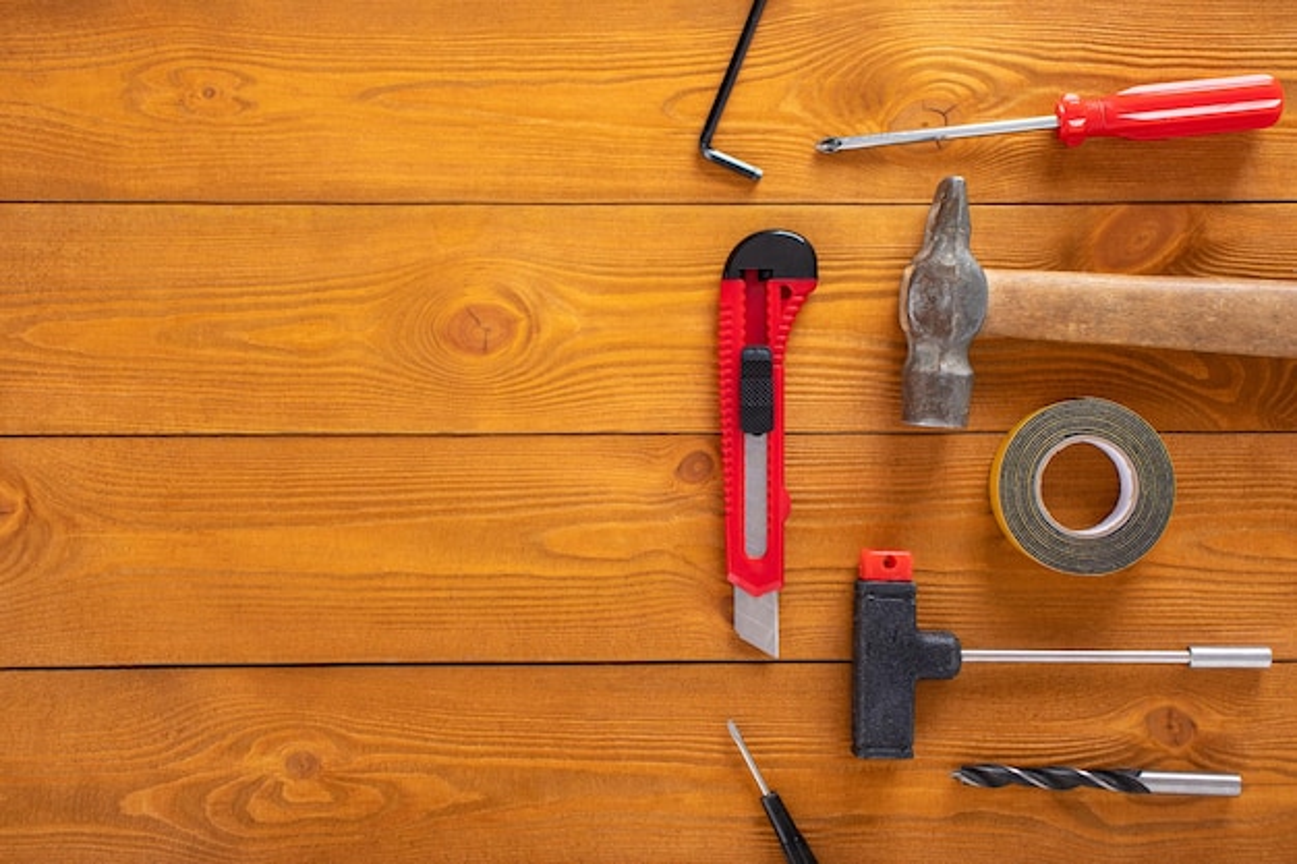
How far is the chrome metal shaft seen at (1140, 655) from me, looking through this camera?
55 cm
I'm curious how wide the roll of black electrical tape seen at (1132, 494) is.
7 cm
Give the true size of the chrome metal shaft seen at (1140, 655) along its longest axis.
13 cm
